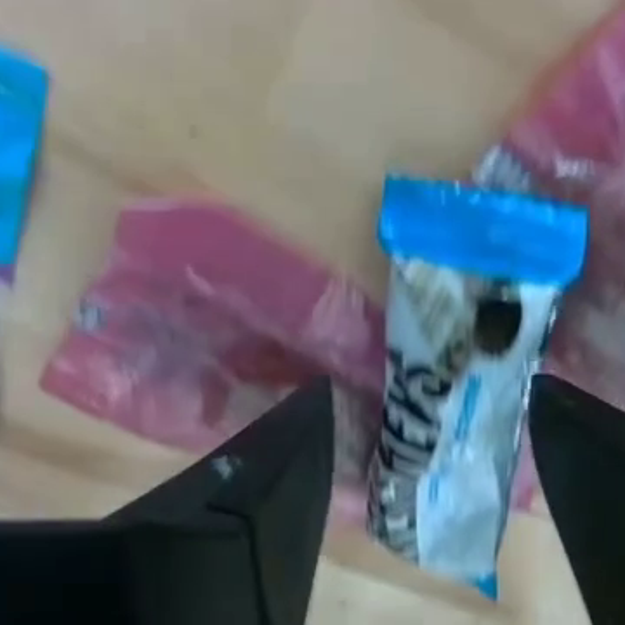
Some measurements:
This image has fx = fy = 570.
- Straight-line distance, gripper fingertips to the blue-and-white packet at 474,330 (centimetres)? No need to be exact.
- 2 centimetres from the fingertips.
